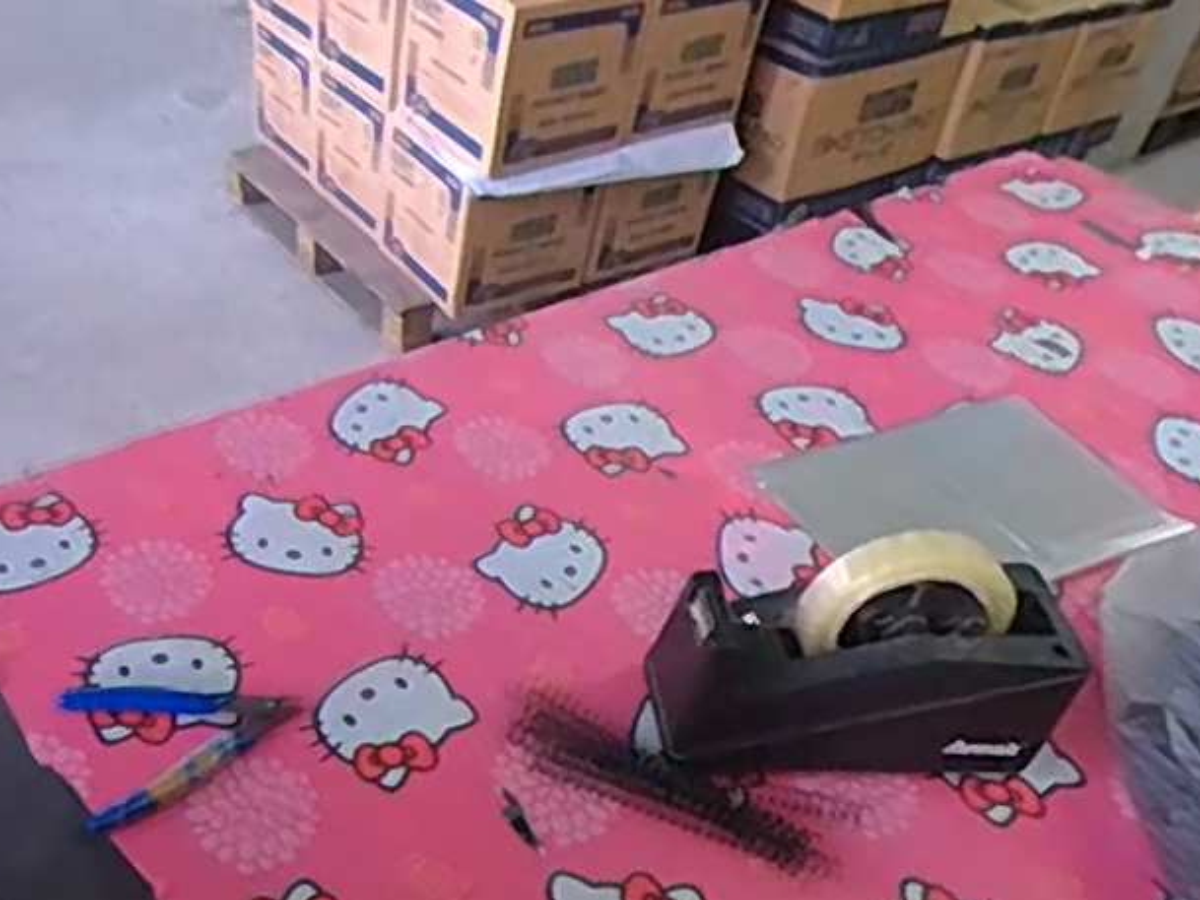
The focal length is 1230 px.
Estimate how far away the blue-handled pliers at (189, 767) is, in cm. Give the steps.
Opposite edges: (86, 827), (293, 704)
Actual size across the line of sight ≈ 12.6 cm
Apparent size = sqrt((293 - 86)^2 + (827 - 704)^2) = 241 px
Depth = focal length * actual size / apparent size = 1230 * 12.6 / 241 = 64.3 cm
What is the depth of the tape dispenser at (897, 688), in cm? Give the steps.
Opposite edges: (643, 668), (1090, 668)
Actual size across the line of sight ≈ 23.5 cm
Apparent size = 1090 - 643 = 447 px
Depth = focal length * actual size / apparent size = 1230 * 23.5 / 447 = 64.7 cm
